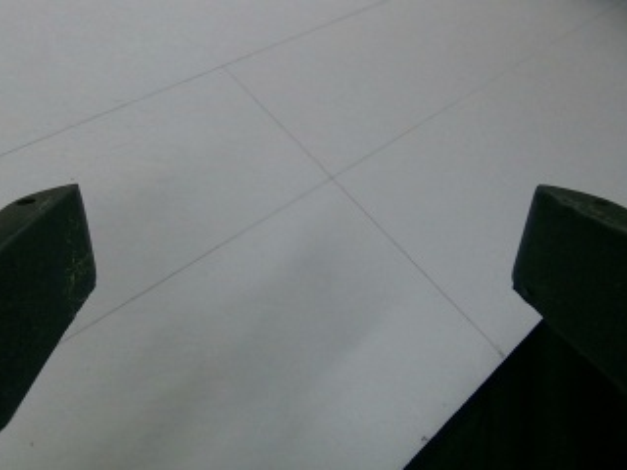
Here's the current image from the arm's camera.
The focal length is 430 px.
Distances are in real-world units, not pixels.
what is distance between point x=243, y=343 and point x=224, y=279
Roughly 0.028 m.
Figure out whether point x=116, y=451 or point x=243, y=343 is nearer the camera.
Point x=116, y=451.
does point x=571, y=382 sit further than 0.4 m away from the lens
No.
